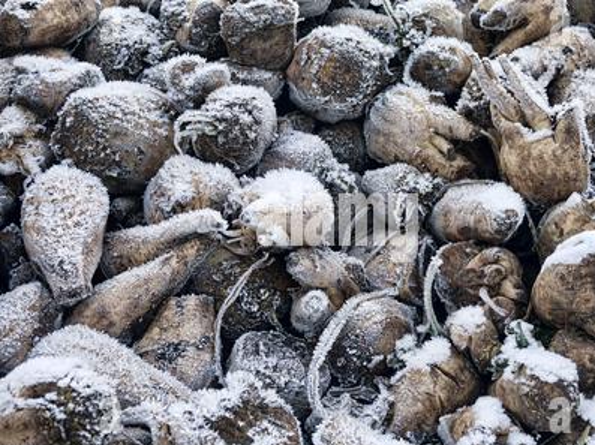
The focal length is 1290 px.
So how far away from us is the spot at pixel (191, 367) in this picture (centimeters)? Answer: 138.5 cm
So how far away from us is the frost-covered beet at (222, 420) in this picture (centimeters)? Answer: 127.1 cm
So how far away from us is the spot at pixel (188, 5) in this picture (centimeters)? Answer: 167.6 cm
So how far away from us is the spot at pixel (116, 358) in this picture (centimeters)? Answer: 135.0 cm
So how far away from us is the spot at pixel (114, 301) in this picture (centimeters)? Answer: 140.7 cm
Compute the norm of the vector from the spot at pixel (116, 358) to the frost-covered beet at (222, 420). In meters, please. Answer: 0.151 m
